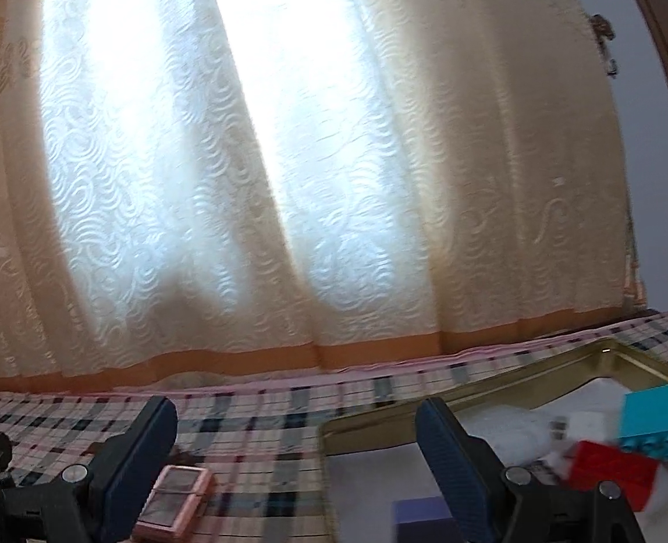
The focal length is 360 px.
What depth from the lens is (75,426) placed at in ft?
0.987

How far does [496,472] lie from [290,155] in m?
0.332

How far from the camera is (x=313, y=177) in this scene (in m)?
0.349

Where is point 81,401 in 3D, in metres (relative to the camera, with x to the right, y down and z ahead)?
(-0.324, 0.163, 0.355)

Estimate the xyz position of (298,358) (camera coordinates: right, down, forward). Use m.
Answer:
(-0.039, 0.099, 0.398)

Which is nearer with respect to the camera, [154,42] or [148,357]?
[154,42]

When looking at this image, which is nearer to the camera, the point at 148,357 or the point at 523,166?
the point at 523,166

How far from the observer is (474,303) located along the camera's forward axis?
0.391m

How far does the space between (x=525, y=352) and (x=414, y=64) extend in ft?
1.133

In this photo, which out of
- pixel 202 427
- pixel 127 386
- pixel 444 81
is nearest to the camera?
pixel 202 427

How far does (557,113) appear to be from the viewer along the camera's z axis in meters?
0.332

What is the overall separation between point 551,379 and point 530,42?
0.365 meters

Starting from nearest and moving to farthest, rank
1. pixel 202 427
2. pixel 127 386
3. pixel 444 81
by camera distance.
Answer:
pixel 202 427 < pixel 444 81 < pixel 127 386

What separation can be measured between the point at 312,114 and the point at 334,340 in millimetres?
243

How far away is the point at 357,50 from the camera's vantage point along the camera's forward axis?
0.314 metres

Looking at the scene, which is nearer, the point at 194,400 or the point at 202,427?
the point at 202,427

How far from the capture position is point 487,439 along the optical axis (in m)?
0.182

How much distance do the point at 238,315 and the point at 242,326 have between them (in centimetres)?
1.3

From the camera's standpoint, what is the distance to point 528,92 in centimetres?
32.7

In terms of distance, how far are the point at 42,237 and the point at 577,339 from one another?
670 mm

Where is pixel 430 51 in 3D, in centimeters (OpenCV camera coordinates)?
(11.2, -24.4, 33.2)

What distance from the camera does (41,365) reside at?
14.91 inches

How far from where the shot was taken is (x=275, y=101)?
1.083 feet
